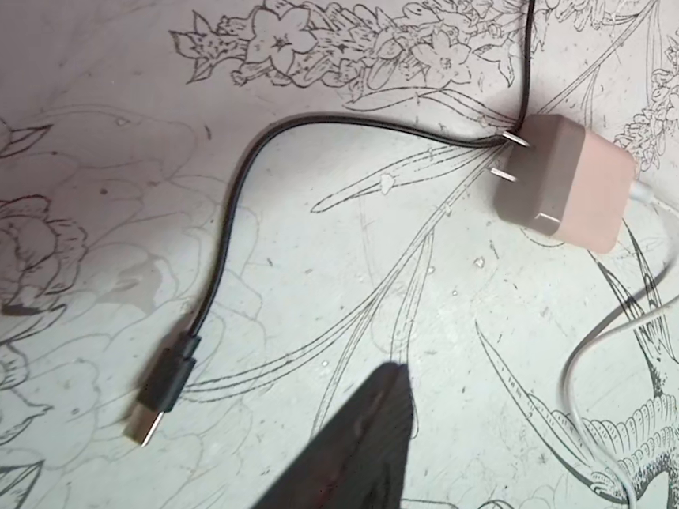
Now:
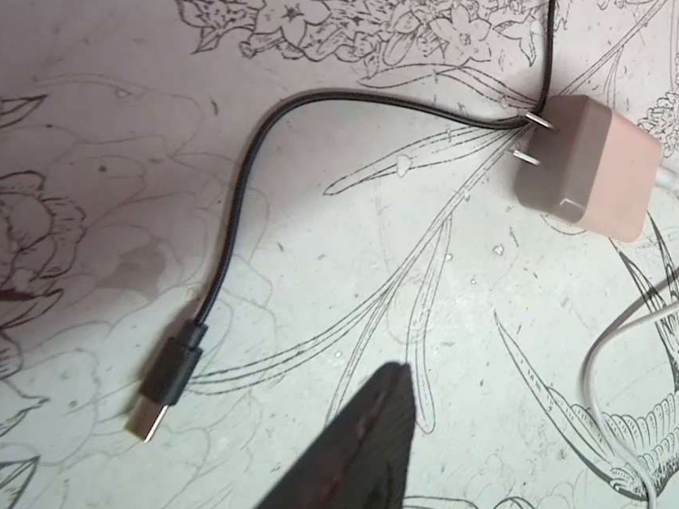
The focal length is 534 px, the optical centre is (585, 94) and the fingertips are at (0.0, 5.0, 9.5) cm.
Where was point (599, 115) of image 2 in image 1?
[573, 133]
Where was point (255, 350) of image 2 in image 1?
[246, 359]
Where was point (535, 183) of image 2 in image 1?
[513, 198]
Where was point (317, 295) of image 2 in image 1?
[305, 308]
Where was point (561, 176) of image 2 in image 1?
[537, 191]
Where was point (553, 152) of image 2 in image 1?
[530, 168]
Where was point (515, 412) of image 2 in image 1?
[496, 417]
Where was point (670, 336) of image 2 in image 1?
[649, 343]
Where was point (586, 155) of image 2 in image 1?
[560, 171]
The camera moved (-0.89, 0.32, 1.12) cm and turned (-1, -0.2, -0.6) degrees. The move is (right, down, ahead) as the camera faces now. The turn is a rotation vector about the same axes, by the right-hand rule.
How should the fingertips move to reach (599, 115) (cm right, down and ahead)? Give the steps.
Same point in image 1: (573, 133)
Lens distortion: small
With the camera's turn undone = (573, 133) rotated by (1, 0.2, 0.6) degrees = (575, 124)
Disparity in x = 575 - 599 = -24 px
Pixels from centre = 575 - 585 = -10 px
Depth = (focal length * move right - pixels from centre * move ahead) / disparity = (534 * (-0.89) - (-10) * 1.12) / (-24) = (-475.26 - (-11.2)) / (-24) = -464.06 / (-24) = 19.3 cm
Right of the camera = (x - centre x) * depth / focal length = (599 - 585) * 19.3 / 534 = 0.5 cm
Down from the camera = (y - centre y) * depth / focal length = (115 - 94) * 19.3 / 534 = 0.8 cm
Offset = (right, down, depth) - fingertips = (0.5, 0.8, 19.3) - (0.0, 5.0, 9.5) = (0.5, -4.2, 9.8) cm
Between the fingers? no
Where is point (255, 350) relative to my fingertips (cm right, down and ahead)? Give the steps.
Same point in image 1: (246, 359)
Lens distortion: small
With the camera's turn undone = (246, 359) rotated by (1, 0.2, 0.6) degrees = (249, 343)
Disparity in y = 343 - 350 = -7 px, too small to triangulate
Estimated depth: about 14.7 cm
Right of the camera: about -9.1 cm
Down from the camera: about 6.6 cm
Offset = (right, down, depth) - fingertips = (-9.1, 6.6, 14.7) - (0.0, 5.0, 9.5) = (-9.1, 1.6, 5.2) cm
Between the fingers? no
